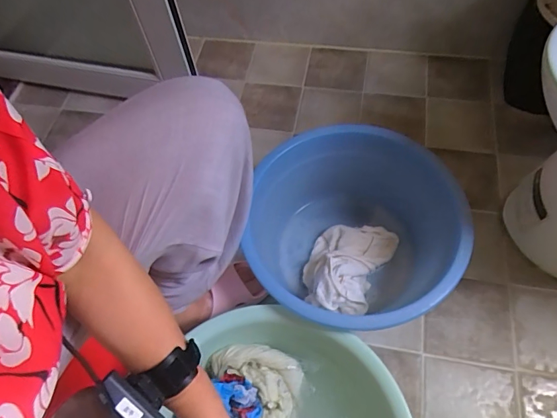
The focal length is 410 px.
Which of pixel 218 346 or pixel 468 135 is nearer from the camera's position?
pixel 218 346

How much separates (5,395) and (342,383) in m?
0.478

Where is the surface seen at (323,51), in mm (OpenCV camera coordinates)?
(127, -442, 1140)

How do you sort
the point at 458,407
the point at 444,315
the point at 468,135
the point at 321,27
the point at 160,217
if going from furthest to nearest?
the point at 321,27, the point at 468,135, the point at 444,315, the point at 458,407, the point at 160,217

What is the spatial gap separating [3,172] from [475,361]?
0.733m

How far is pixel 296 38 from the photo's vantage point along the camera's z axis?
1149 millimetres

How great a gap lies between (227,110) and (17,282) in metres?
0.242

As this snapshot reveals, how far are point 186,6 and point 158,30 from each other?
32.3 centimetres

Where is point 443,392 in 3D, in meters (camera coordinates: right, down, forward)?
(0.274, 0.305, 0.677)

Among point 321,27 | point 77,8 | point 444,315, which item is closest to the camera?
point 444,315

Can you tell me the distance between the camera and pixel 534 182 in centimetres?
74.9

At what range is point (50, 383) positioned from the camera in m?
0.312

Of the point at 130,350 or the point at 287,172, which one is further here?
the point at 287,172

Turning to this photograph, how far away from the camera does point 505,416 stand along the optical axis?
2.158ft

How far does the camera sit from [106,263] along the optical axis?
0.385m

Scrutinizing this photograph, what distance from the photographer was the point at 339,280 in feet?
2.324

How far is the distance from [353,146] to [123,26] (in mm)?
527

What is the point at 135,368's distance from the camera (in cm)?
39.0

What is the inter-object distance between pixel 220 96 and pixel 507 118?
2.606 ft

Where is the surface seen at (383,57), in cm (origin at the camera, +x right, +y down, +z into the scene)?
(28.4, -41.0, 110.5)

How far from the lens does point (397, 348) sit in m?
0.709

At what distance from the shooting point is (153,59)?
87.8cm

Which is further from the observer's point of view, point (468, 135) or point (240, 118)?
point (468, 135)
